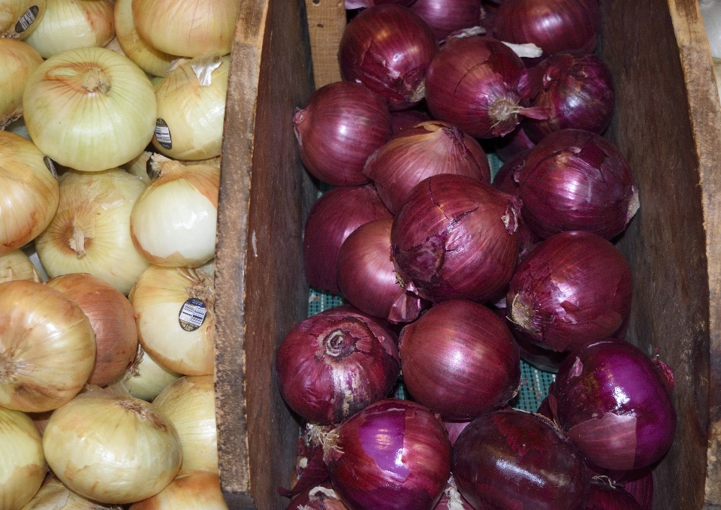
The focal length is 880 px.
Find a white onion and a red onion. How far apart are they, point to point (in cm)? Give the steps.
White onion: at (112, 447), depth ≈ 56.1 cm
Red onion: at (455, 239), depth ≈ 55.0 cm
Offset across the image ≈ 25.4 cm
Depth offset = 56.1 − 55.0 = 1.1 cm
Straight-line distance = √(offset across the image² + depth offset²) = √(25.4² + 1.1²) = 25.4 cm
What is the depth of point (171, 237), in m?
0.615
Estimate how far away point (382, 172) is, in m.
0.626
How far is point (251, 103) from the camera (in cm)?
55.6
